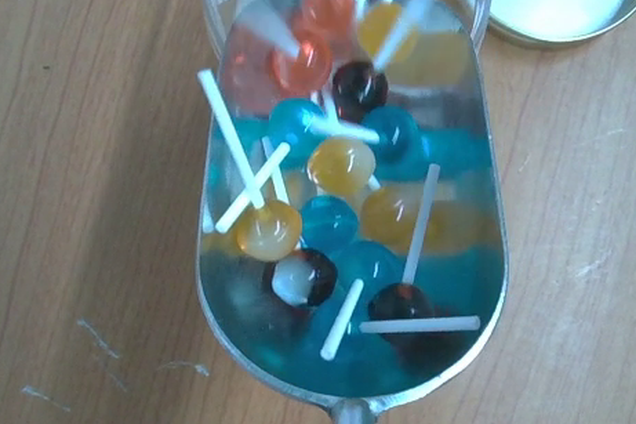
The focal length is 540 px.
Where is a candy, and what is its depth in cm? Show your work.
Pixel: (338, 167)
Edges: (314, 152), (369, 180)
Size in pixels = √((369 - 314)² + (180 - 152)²) = 62 px
True size ≈ 1.3 cm
Depth = focal length × true size / size in pixels = 540 × 1.3 / 62 = 11.3 cm
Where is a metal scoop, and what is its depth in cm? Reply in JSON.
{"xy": [461, 249], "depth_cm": 10.7}
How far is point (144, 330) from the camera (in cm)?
20.4
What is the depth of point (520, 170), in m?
0.211
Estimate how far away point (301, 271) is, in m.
0.111
